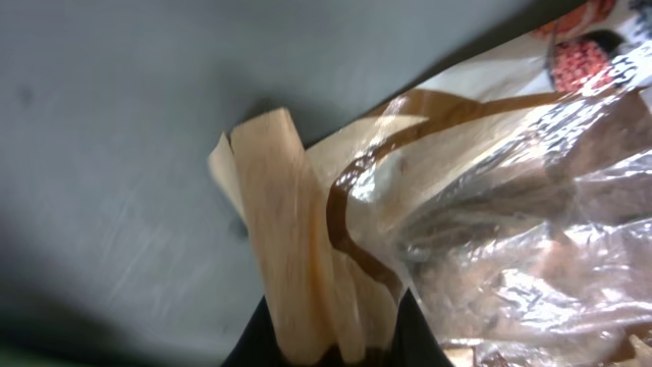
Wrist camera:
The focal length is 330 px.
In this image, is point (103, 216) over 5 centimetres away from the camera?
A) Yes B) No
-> A)
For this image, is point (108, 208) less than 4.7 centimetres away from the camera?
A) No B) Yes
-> A)
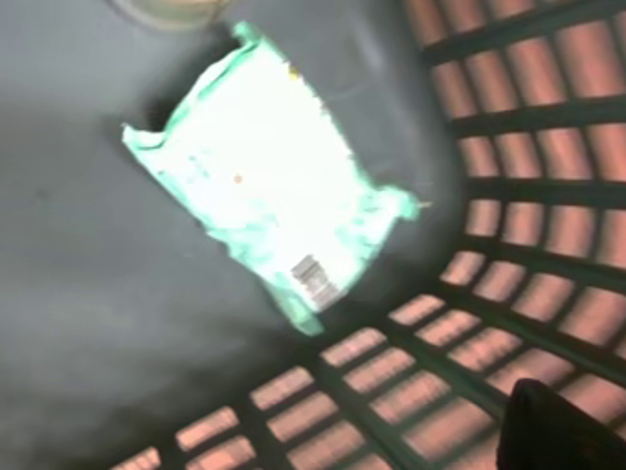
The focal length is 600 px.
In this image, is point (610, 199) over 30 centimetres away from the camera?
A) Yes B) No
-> B)
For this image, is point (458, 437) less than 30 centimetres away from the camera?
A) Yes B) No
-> A)
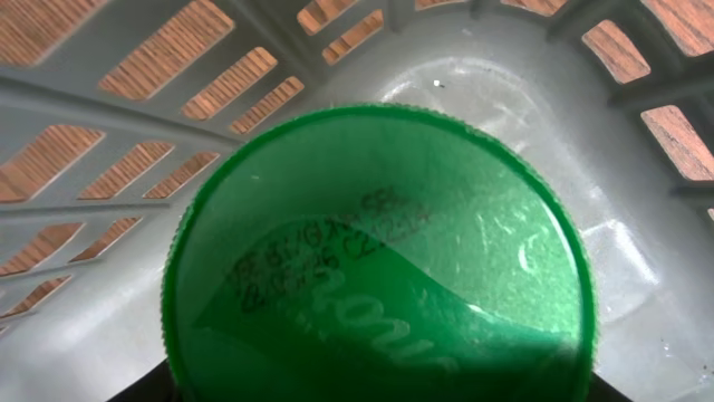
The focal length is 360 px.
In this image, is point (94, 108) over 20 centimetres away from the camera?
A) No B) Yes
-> A)
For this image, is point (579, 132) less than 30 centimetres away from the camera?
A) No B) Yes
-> B)
